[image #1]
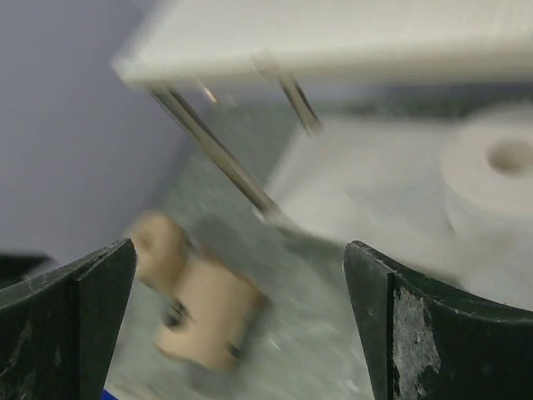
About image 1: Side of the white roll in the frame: right.
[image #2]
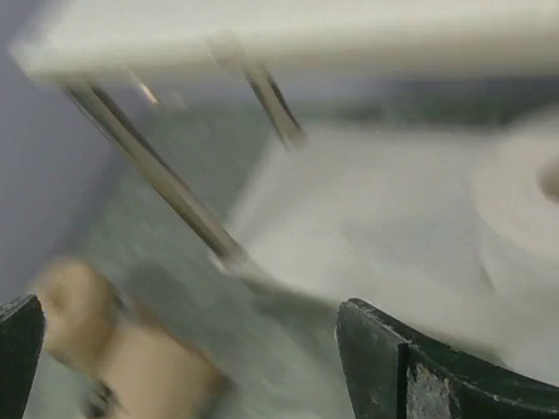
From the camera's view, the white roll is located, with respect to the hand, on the right.
